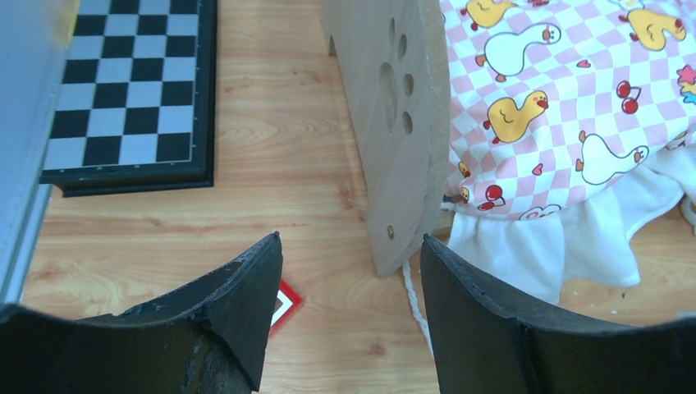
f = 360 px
**Would panning the wrist camera slightly left bring the cushion at (558, 98) nearer the image centre?
Options: yes | no**
no

**If a pan meant to centre the cushion at (558, 98) went the wrong way, which edge of the view would the cushion at (558, 98) drift toward, left or right?
Options: left | right**
right

